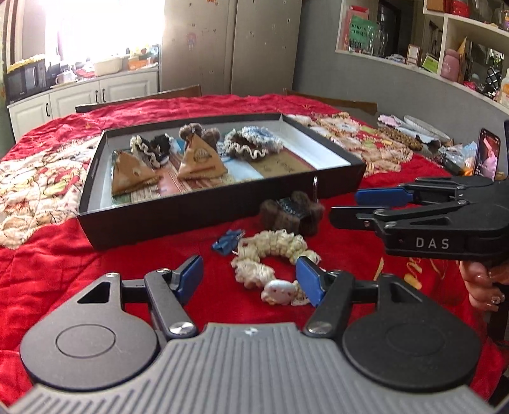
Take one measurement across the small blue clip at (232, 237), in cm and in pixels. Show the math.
Real size ≈ 2.9 cm
Edge pixels: (218, 252), (241, 229)
Apparent size = √((241 - 218)² + (252 - 229)²) = 33 px
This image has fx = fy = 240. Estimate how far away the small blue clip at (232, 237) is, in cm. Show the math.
Depth = focal length · real size / apparent size = 240 · 2.9 / 33 = 21.1 cm
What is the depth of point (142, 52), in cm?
144.7
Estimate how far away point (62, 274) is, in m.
0.15
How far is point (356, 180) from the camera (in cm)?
27.8
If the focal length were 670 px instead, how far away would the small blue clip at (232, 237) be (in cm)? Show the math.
Depth = focal length · real size / apparent size = 670 · 2.9 / 33 = 58.9 cm
